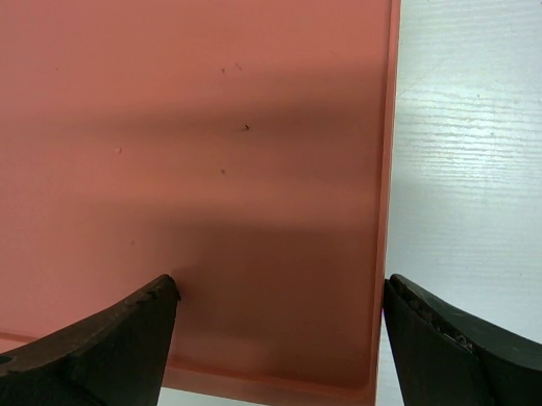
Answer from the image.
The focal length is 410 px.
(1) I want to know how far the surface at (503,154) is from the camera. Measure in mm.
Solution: about 242 mm
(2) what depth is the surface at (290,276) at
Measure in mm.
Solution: about 138 mm
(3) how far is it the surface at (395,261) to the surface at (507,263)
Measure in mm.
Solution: about 68 mm
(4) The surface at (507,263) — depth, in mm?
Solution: about 250 mm
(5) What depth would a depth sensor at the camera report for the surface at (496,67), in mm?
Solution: about 238 mm
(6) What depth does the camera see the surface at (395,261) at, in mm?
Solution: about 268 mm
